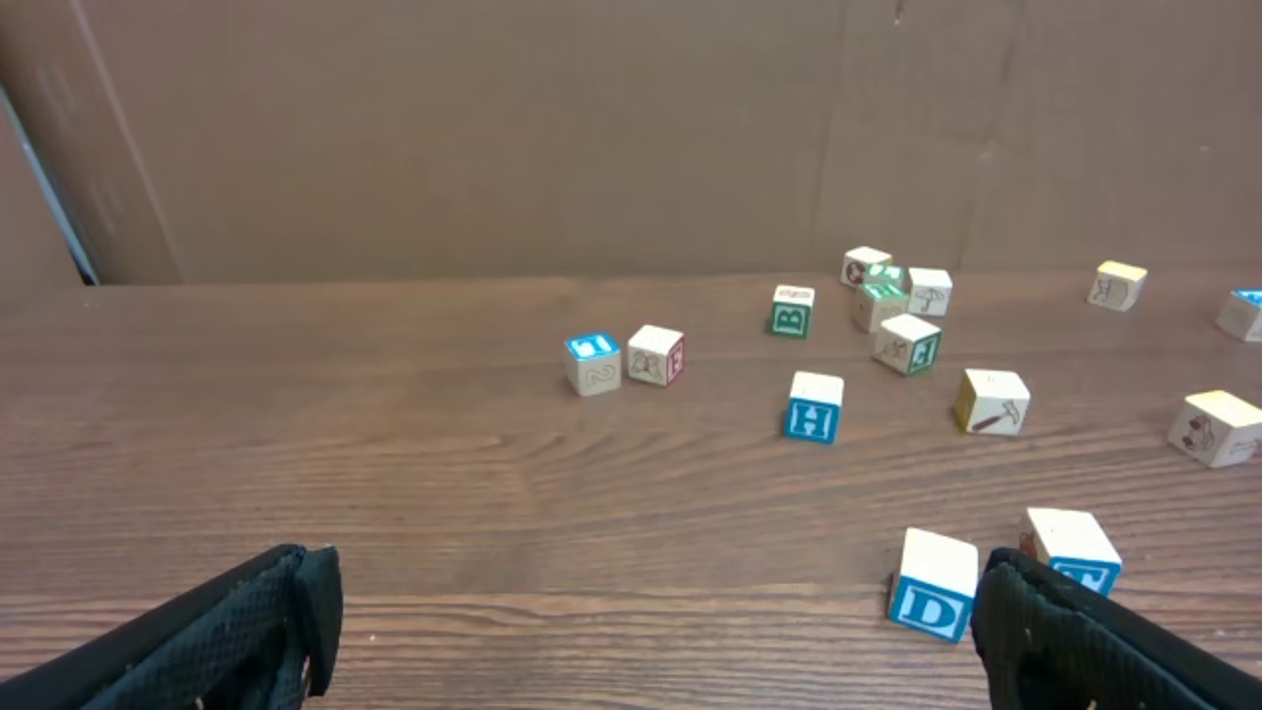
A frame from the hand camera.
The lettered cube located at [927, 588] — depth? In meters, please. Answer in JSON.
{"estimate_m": 0.263}
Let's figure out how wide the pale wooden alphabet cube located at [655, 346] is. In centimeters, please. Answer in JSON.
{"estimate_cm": 3.9}
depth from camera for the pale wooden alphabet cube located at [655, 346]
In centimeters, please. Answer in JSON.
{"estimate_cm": 44.0}
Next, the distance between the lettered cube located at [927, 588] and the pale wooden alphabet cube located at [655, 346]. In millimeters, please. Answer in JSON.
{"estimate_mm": 231}
